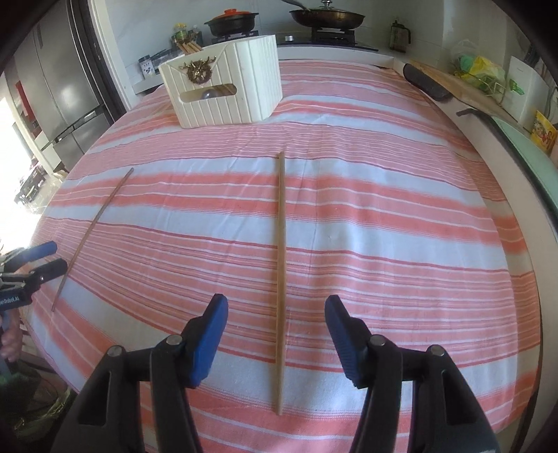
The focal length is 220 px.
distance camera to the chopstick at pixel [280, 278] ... 147 mm
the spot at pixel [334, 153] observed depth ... 212 mm
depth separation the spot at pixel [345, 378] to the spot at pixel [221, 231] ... 71 mm
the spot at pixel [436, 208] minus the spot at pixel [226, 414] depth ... 65 mm
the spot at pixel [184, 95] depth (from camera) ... 240 mm
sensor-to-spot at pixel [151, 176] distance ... 234 mm
